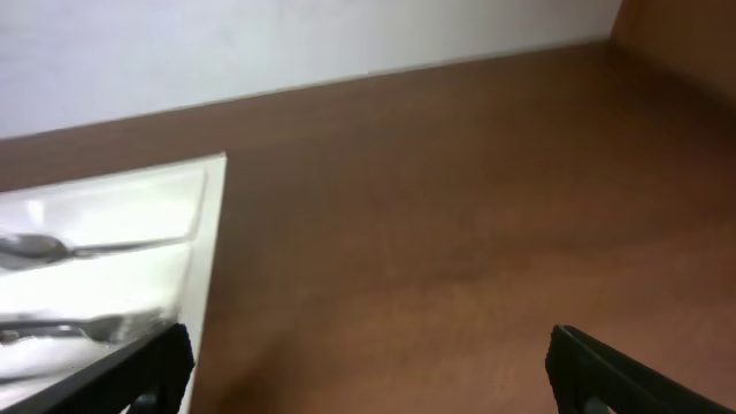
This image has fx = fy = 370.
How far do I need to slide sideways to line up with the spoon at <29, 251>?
Left 33.2 cm

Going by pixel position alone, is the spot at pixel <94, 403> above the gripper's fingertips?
No

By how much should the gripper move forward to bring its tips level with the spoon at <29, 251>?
Roughly 23.8 cm

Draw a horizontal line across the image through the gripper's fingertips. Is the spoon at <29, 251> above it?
Yes

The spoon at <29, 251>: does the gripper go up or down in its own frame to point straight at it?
Down

